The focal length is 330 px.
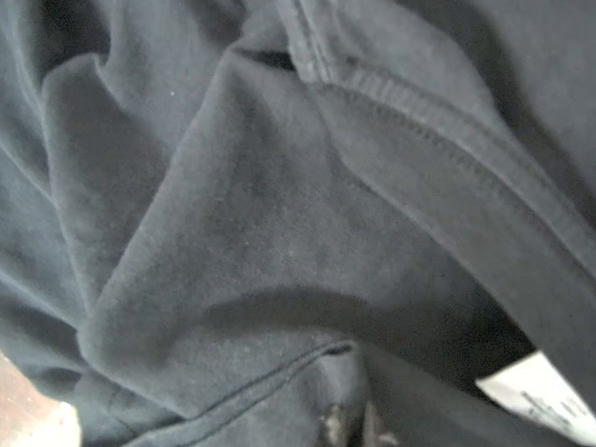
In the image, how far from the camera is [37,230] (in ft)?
0.54

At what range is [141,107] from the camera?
124 mm

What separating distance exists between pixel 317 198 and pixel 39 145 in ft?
0.39

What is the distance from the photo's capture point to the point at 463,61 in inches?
3.02

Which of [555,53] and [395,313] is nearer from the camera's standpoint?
[555,53]

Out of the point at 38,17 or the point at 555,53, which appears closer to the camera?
the point at 555,53

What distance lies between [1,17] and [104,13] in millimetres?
49

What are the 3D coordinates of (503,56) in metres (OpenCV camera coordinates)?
(0.052, -0.040, 0.078)

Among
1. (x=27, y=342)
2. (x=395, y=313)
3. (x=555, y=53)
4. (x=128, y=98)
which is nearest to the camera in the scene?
(x=555, y=53)

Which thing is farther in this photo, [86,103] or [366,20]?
[86,103]

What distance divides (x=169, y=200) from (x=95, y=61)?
2.38 inches

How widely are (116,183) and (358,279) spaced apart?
87mm

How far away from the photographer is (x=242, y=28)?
10.7 centimetres

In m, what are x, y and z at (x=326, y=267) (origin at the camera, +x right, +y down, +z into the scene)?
(0.009, 0.013, 0.105)

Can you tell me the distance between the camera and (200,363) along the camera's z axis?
11.4 centimetres

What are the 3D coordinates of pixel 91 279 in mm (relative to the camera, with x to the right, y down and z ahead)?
(-70, 18, 128)

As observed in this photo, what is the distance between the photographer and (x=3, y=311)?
18.2cm

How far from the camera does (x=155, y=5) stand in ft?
0.38

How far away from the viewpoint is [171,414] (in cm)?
12.8

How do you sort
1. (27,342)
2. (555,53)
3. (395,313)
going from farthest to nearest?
(27,342), (395,313), (555,53)

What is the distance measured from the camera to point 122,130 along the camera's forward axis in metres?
0.13

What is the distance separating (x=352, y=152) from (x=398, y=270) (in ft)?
0.12

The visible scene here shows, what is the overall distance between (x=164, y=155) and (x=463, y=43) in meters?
0.10
